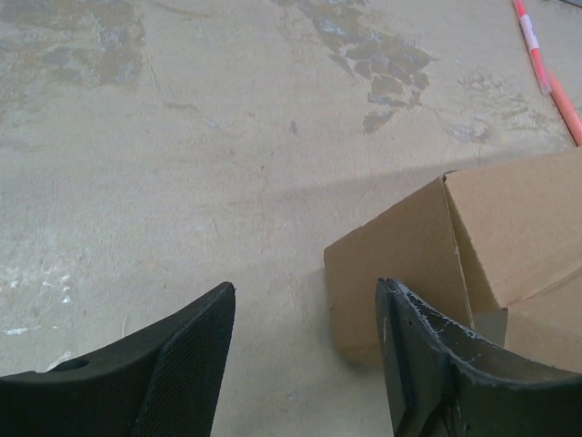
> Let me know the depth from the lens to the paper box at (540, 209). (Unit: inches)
It's 5.7 in away.
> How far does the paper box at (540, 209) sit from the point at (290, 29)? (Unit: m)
Roughly 0.226 m.
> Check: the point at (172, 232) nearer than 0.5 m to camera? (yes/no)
Yes
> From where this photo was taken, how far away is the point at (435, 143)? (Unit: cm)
Close to 28.9 cm.
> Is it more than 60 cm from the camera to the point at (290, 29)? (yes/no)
No
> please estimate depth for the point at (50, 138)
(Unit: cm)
The depth is 21.4 cm.
